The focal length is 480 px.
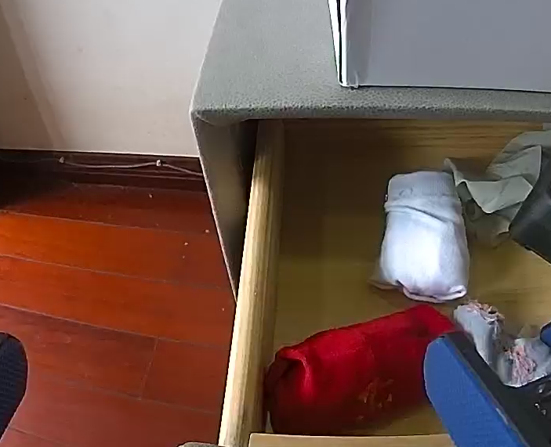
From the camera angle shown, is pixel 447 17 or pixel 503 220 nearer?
pixel 447 17

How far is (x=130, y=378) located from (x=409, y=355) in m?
0.60

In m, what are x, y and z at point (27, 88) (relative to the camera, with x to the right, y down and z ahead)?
(-0.478, -0.259, 0.820)

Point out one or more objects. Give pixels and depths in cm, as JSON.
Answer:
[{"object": "white shoe box", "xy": [527, 11], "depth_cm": 22.3}]

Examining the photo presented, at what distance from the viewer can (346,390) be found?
23.9 centimetres

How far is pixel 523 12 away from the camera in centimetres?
22.3

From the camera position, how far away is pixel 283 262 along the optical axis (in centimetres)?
37.3

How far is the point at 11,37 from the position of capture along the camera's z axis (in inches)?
28.65

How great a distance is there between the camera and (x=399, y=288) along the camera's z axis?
12.60 inches

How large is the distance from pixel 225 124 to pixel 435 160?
8.74 inches

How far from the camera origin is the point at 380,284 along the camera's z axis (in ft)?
1.07

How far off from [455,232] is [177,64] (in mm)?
591

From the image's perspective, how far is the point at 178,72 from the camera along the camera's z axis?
2.509 ft

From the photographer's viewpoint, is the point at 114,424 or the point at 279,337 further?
the point at 114,424

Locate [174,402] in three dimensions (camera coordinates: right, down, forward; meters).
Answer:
(-0.154, 0.285, 0.713)

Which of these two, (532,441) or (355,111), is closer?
(532,441)

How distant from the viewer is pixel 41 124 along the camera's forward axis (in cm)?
89.2

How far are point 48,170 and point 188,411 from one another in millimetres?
623
